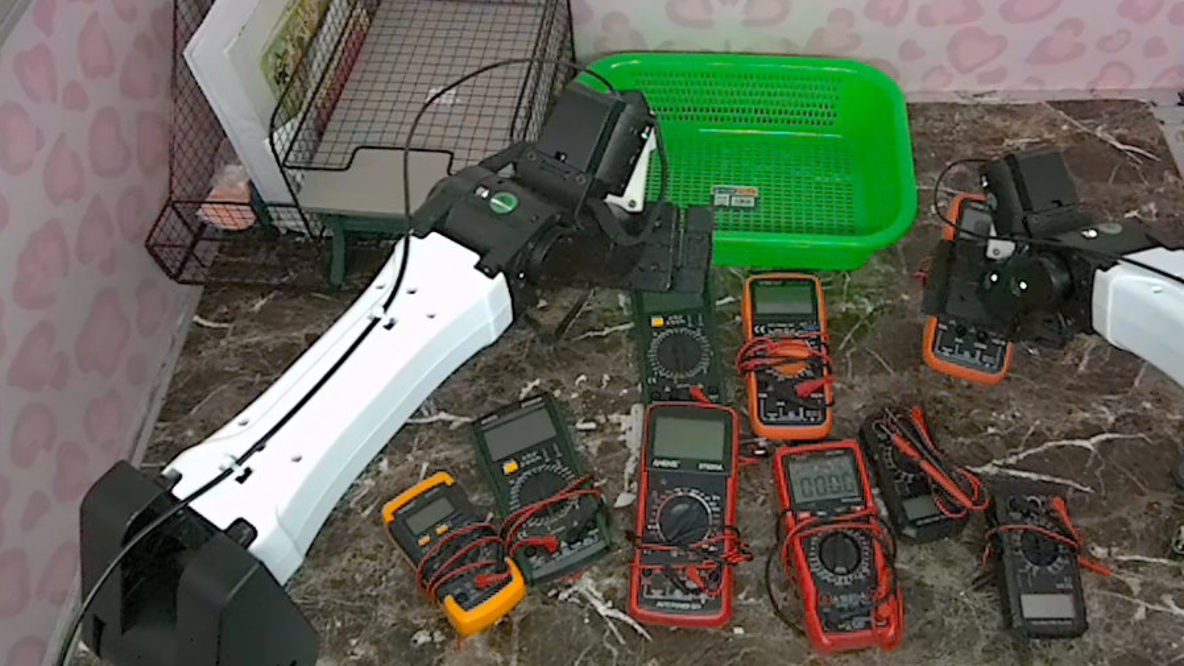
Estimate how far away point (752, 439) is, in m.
0.93
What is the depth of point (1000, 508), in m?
0.85
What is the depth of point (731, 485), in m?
0.88
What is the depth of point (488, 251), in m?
0.53
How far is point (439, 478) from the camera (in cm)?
89.5
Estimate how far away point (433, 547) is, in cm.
83.8
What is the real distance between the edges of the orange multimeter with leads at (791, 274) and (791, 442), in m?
0.17
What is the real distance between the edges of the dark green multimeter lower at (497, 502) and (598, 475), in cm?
9.2
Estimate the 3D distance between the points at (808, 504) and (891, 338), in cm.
22.6
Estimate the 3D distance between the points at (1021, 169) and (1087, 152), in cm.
51.2
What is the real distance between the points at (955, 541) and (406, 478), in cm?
50.7
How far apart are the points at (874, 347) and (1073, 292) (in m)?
0.36
